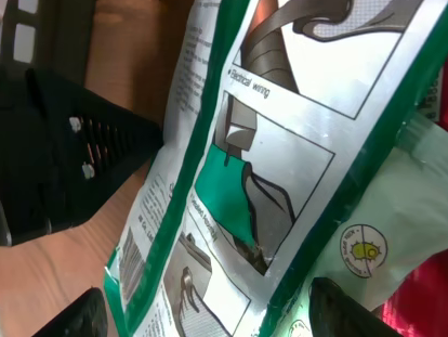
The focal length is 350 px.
Mirror the photo across its vertical centre line. From the barcode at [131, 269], which way is the teal packet at [438, 199] now, left or right?
Answer:
left
Pulling the barcode to centre it in the picture: is the trailing edge its right or left side?
Answer:
left
Would moving the gripper right in the camera's view bring it closer to the teal packet at [438, 199]?
Answer:
yes
If a depth map placed the teal packet at [438, 199] at the distance where the barcode really is, would the mapped distance for the teal packet at [438, 199] be too high or too low?
Answer:
too high
